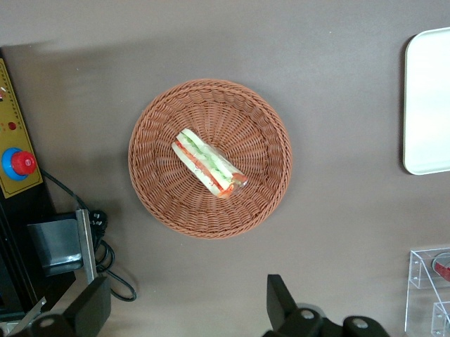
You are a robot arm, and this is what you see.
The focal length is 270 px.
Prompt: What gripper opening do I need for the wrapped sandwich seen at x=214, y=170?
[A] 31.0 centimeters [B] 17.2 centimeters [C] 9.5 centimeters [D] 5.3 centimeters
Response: [D] 5.3 centimeters

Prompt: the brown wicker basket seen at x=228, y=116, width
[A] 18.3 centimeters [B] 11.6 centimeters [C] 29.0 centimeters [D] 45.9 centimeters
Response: [C] 29.0 centimeters

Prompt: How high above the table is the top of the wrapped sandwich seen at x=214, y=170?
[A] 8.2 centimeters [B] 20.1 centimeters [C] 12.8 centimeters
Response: [C] 12.8 centimeters

